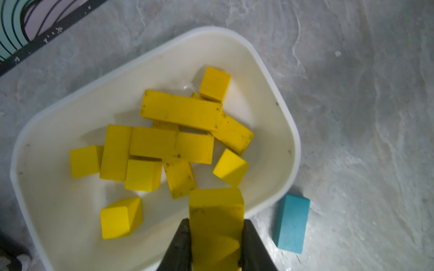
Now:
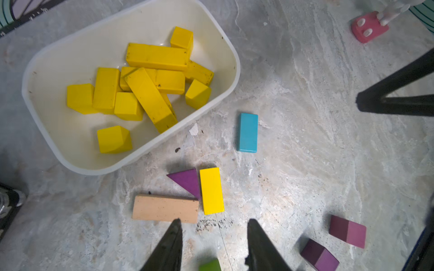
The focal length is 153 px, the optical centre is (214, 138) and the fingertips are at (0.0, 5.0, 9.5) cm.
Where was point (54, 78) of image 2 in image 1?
[54, 144]
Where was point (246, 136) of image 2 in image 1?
[290, 231]
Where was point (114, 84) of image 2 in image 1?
[126, 148]
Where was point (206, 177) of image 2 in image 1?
out of view
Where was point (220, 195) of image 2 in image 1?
out of view
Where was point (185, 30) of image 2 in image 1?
[220, 73]
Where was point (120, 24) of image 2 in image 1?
[133, 75]
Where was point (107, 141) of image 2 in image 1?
[110, 226]
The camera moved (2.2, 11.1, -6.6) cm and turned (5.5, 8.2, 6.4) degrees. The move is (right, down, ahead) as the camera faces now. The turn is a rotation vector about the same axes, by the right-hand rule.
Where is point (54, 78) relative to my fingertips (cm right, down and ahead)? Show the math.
Same point in image 1: (54, 144)
Lens distortion: small
With the camera's turn undone = (54, 144) rotated by (-5.5, -8.2, -6.4) degrees = (-1, 184)
Disparity in y = 184 − 78 = 106 px
Pixels from centre = 184 − 138 = 46 px
Depth = (focal length × move down − pixels from centre × move ahead) ÷ disparity = (153 × 11.1 − 46 × (-6.6)) ÷ 106 = (1698.3 − (-303.6)) ÷ 106 = 2001.9 ÷ 106 = 18.9 cm
Right of the camera ≈ -19.9 cm
Down from the camera ≈ -6.9 cm
From the fingertips = (right, down, depth) − fingertips = (-19.9, -6.9, 18.9) − (0.0, 5.0, 9.5) = (-19.9, -11.9, 9.4) cm
Between the fingers? no
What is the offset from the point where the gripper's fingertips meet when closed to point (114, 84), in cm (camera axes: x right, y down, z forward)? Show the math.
Same point in image 1: (126, 148)
Lens distortion: small
With the camera's turn undone = (126, 148) rotated by (-5.5, -8.2, -6.4) degrees = (95, 177)
Disparity in y = 177 − 84 = 93 px
Pixels from centre = 177 − 138 = 39 px
Depth = (focal length × move down − pixels from centre × move ahead) ÷ disparity = (153 × 11.1 − 39 × (-6.6)) ÷ 93 = (1698.3 − (-257.4)) ÷ 93 = 1955.7 ÷ 93 = 21.0 cm
Right of the camera ≈ -13.7 cm
Down from the camera ≈ -7.0 cm
From the fingertips = (right, down, depth) − fingertips = (-13.7, -7.0, 21.0) − (0.0, 5.0, 9.5) = (-13.7, -12.0, 11.5) cm
Between the fingers? no
